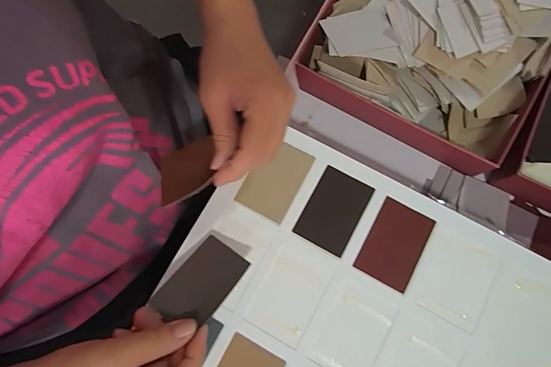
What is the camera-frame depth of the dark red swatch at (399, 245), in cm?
29.1
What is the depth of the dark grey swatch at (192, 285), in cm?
26.6
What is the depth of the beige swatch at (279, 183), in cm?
31.1
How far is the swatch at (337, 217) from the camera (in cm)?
30.1
